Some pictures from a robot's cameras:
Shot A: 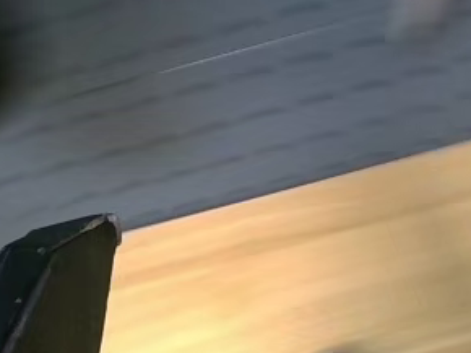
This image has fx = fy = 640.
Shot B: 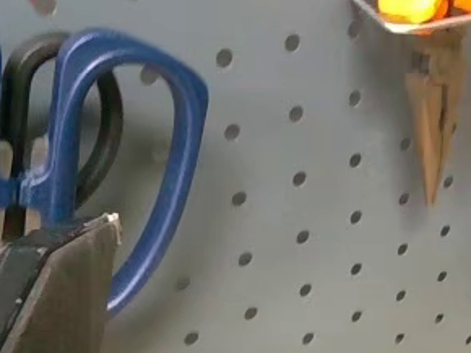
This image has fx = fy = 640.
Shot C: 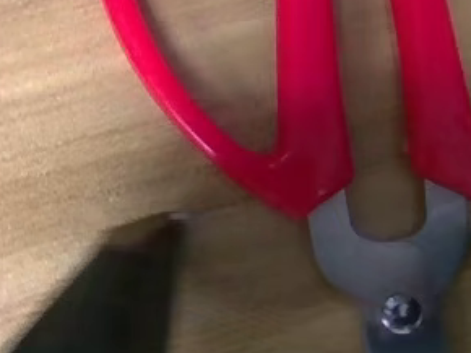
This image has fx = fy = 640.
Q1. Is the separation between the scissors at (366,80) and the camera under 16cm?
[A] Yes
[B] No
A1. A

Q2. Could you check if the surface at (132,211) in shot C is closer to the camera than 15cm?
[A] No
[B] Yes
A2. B

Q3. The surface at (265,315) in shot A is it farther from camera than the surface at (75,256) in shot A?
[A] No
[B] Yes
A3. B

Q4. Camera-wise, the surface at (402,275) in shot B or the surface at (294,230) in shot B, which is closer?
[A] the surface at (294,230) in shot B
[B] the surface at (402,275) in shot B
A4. A

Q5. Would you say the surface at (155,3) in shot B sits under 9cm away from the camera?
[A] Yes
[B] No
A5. B

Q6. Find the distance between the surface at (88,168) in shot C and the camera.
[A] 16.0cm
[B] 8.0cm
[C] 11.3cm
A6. C

